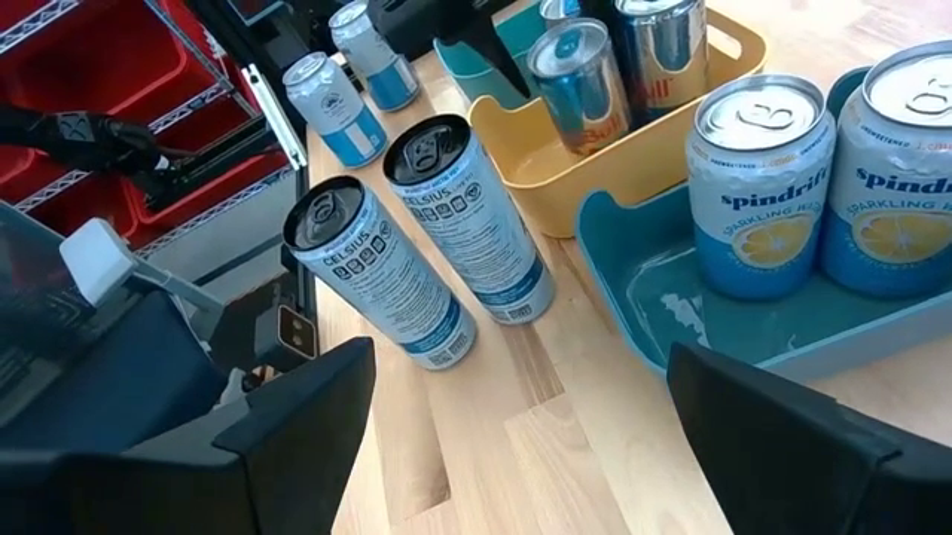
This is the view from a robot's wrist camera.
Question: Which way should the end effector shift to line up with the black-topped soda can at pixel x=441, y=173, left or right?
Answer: Left

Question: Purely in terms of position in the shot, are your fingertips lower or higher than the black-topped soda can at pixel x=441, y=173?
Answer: Lower

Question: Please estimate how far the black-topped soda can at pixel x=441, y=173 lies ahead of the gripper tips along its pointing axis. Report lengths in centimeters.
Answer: 15.4 cm

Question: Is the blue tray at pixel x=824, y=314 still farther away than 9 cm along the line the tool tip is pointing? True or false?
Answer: True

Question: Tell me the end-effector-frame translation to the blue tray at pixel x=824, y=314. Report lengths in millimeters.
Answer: Right: 191 mm, down: 65 mm and forward: 155 mm

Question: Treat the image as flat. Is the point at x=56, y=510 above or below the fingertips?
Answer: Below

